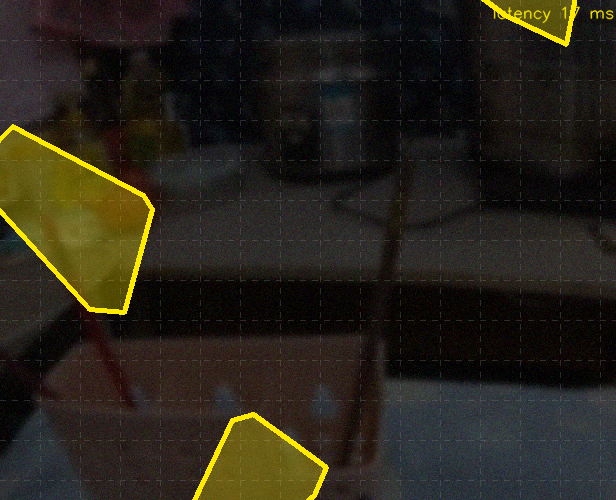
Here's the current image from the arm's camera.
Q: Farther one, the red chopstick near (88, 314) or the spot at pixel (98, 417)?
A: red chopstick near (88, 314)
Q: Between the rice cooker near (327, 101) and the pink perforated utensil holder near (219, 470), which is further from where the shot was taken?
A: rice cooker
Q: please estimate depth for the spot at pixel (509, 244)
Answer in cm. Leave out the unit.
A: 64.7
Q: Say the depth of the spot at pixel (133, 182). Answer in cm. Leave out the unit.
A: 86.9
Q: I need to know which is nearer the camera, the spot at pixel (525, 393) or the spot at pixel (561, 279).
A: spot at pixel (525, 393)
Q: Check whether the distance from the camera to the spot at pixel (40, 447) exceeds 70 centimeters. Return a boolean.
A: false
